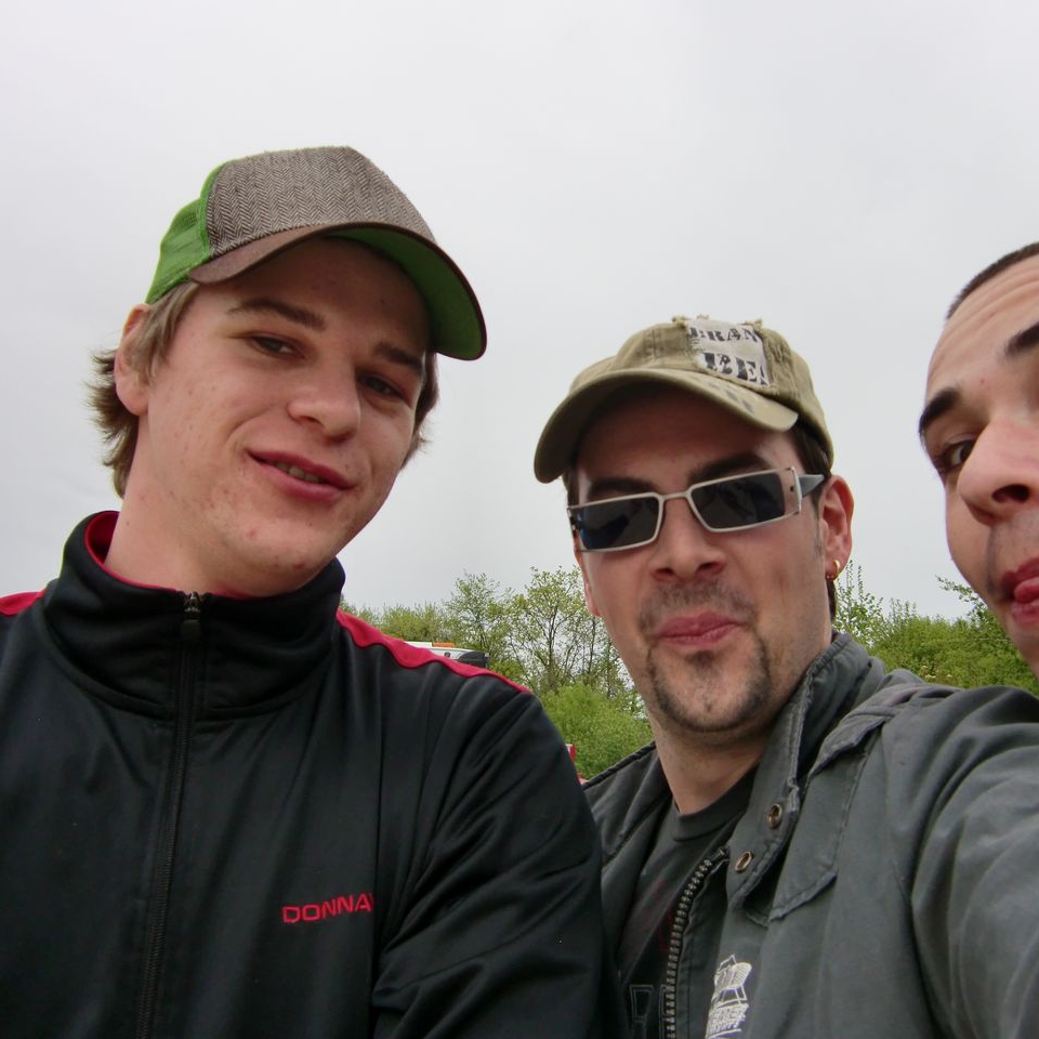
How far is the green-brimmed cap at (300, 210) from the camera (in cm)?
68.1
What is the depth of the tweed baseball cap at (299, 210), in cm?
68.1
